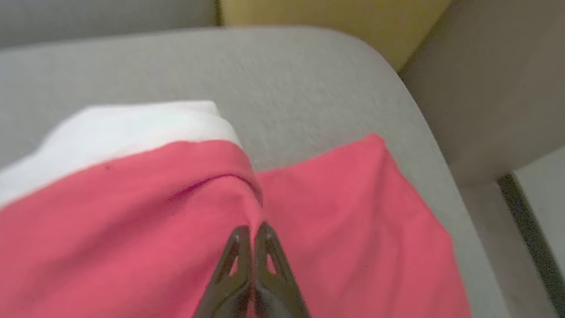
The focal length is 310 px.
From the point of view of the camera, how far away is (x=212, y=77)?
0.298m

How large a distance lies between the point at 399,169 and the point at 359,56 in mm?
139

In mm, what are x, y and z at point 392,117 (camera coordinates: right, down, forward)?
(99, -36, 302)

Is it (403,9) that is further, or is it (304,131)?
(403,9)

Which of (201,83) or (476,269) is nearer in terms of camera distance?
(476,269)

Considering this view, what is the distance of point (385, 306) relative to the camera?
7.67 inches

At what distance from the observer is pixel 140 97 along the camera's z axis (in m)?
0.272

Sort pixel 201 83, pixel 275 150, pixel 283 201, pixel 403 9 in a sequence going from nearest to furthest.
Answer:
1. pixel 283 201
2. pixel 275 150
3. pixel 201 83
4. pixel 403 9

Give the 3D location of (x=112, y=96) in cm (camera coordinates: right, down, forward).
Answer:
(-14.8, -5.5, 26.7)

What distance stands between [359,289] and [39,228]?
192 millimetres

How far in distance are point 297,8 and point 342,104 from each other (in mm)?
164

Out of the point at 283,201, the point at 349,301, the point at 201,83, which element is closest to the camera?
the point at 349,301

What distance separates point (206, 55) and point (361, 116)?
157mm

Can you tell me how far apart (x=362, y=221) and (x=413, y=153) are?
0.097 metres

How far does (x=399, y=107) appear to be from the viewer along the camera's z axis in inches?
12.36

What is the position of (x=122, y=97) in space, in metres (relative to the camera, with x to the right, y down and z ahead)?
(-0.139, -0.054, 0.269)

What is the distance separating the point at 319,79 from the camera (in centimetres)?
31.7

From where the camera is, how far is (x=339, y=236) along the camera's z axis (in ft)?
0.686

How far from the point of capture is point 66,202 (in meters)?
0.158

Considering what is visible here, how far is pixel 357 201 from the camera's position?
0.738 feet

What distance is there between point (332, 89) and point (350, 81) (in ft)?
0.077

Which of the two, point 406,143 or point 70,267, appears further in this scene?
point 406,143

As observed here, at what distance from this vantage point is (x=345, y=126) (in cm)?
28.4
